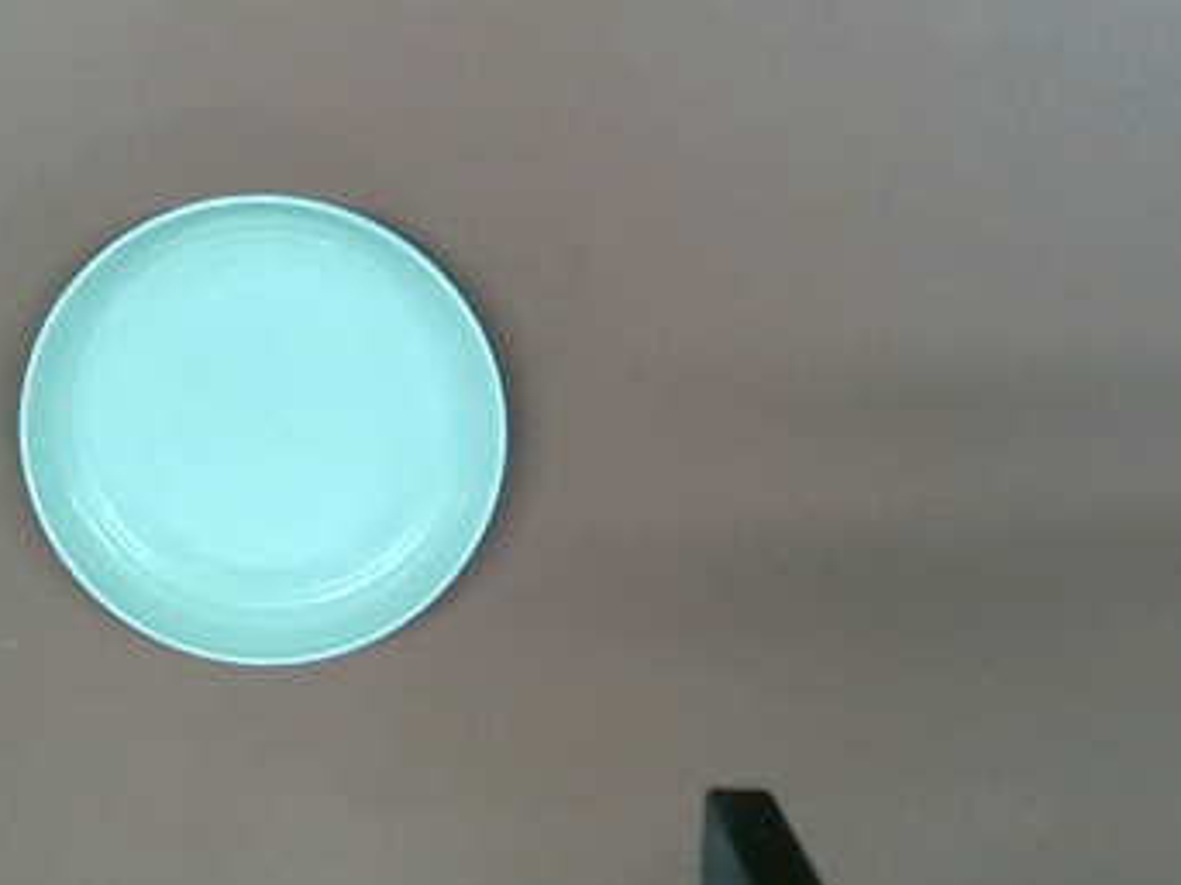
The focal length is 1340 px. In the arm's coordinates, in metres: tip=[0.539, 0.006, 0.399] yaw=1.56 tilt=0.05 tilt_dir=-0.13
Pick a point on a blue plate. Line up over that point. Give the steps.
Blue plate: at (259, 397)
Spot straight below the gripper: (381, 318)
Error right in the image ~ -0.053 m
Error up in the image ~ -0.035 m
Image right, in the arm's axes = (cos(yaw), sin(yaw)) = (cos(1.56), sin(1.56)) = (0.011, 1.000)
Image up, in the arm's axes = (-sin(yaw), cos(yaw)) = (-1.000, 0.011)
Move = error right * image right + error up * image up = -0.053 * (0.011, 1.000) + (-0.035) * (-1.000, 0.011) = (0.034, -0.053) m
New position = tip + move = (0.539, 0.006) + (0.034, -0.053) = (0.573, -0.047) m
Distance to move = sqrt(0.034**2 + (-0.053)**2) = 0.063 m
Lined up before the move (within 0.02 m)? 0.063 >= 0.02, so no
